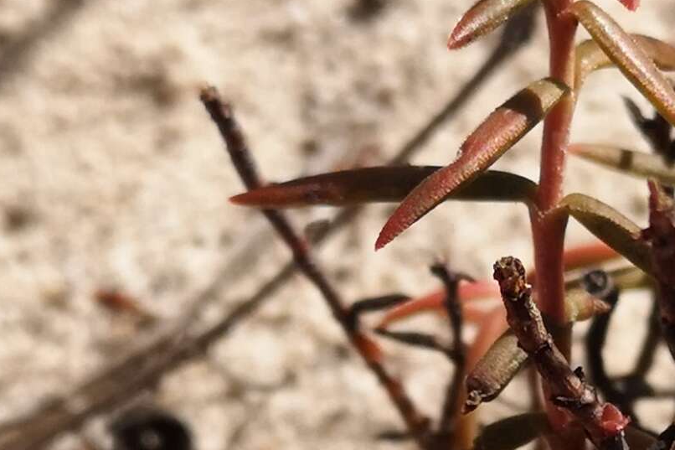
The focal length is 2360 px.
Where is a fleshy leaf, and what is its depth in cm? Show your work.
Pixel: (381, 185)
Endpoints: (234, 195), (535, 185)
Apparent size = √((535 − 234)² + (195 − 185)²) = 301 px
Real size ≈ 1.5 cm
Distance = focal length × real size / apparent size = 2360 × 1.5 / 301 = 11.8 cm
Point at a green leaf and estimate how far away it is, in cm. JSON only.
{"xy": [648, 80], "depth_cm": 10.8}
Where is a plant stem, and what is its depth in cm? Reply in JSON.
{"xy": [559, 421], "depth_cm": 12.1}
